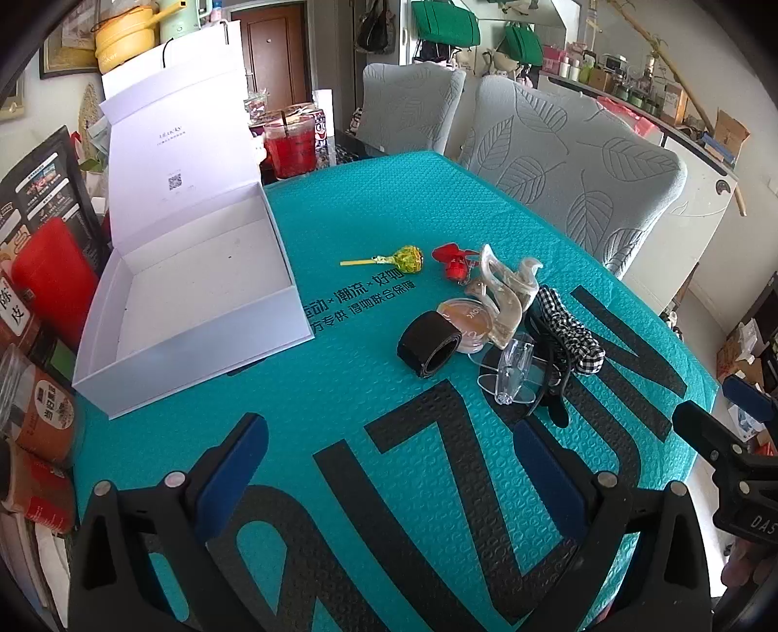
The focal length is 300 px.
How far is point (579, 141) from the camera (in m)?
0.375
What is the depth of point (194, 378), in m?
0.204
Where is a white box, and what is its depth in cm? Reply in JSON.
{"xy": [195, 297], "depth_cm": 26.7}
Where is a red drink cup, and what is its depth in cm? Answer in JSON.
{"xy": [290, 146], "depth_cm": 39.3}
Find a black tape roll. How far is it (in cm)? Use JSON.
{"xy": [431, 339], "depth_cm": 19.0}
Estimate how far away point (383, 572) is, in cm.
13.3
